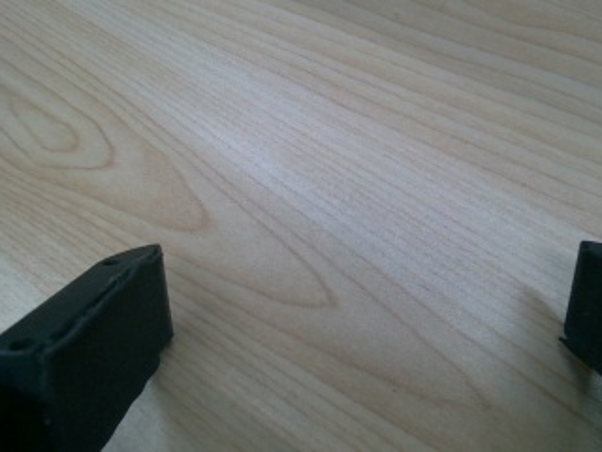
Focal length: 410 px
Operator: How far is the surface at (437, 83) from where the picture was taken? A rough figure will do. Spell it out.
Robot: twelve centimetres
Operator: In terms of distance from the camera, does the surface at (83, 213) exceed the surface at (426, 411)?
Robot: yes
Operator: Find the depth of the surface at (365, 379). A rough figure will do. Spell it out.
Robot: nine centimetres
